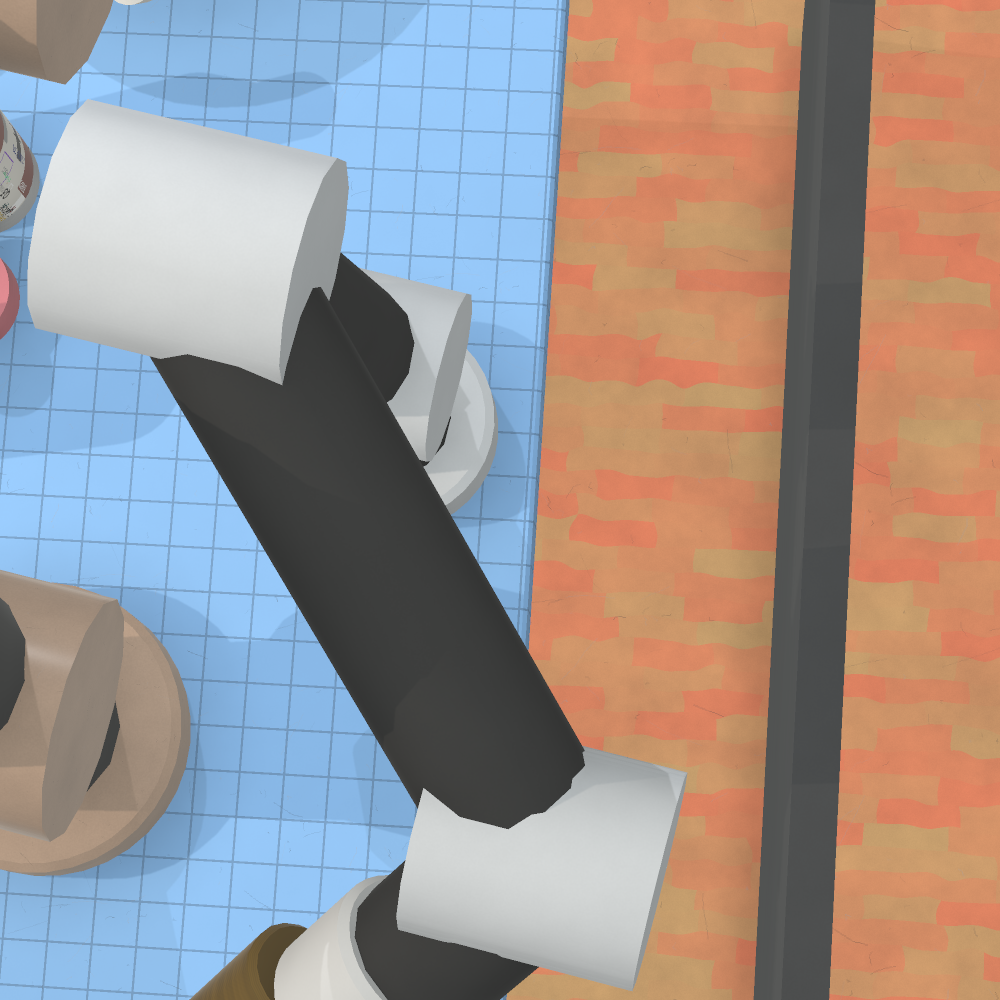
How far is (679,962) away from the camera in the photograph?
93.55 inches

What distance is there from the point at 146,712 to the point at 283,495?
494mm

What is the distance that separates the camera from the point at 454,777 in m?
1.012

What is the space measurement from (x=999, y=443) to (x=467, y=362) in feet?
3.396

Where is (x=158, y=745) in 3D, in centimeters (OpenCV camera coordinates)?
(-15.6, 11.2, 145.1)

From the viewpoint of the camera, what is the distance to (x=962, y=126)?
247.3 centimetres

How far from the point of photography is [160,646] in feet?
4.821

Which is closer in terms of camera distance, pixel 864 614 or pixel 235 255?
pixel 235 255

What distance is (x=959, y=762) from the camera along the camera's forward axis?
2.388 m

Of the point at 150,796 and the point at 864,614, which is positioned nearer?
the point at 150,796

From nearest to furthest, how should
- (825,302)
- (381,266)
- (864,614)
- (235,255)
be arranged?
1. (235,255)
2. (825,302)
3. (381,266)
4. (864,614)

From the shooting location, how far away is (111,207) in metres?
0.946

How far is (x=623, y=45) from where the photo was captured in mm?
2502

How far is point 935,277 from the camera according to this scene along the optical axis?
2.453 meters

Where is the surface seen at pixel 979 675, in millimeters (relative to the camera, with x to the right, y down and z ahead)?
(363, 133, 2398)

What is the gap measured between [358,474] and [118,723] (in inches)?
19.71

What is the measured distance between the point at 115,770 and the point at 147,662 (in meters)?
0.052

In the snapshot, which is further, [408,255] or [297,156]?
[408,255]

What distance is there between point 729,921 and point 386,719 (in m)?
1.406

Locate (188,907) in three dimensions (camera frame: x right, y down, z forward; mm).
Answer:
(-145, 189, 1472)

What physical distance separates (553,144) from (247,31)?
6.32 inches

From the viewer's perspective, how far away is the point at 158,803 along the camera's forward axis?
1.453 m

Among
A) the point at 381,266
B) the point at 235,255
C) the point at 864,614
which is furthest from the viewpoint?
the point at 864,614
